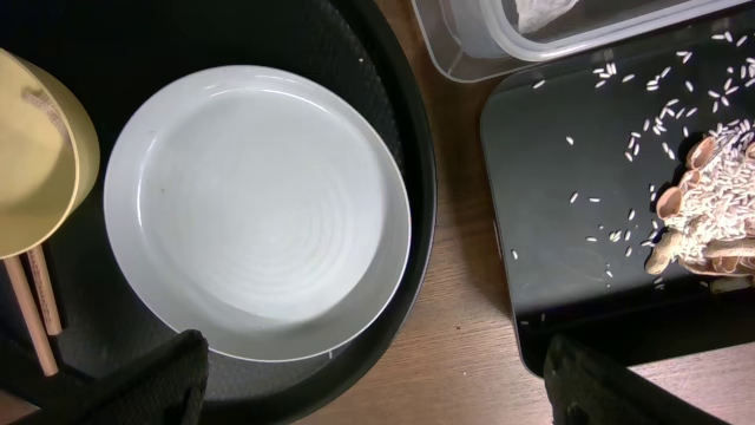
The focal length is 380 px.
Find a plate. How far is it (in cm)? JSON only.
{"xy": [257, 223], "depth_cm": 25.0}
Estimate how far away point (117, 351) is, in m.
0.28
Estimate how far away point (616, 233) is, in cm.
25.0
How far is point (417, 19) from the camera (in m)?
0.22
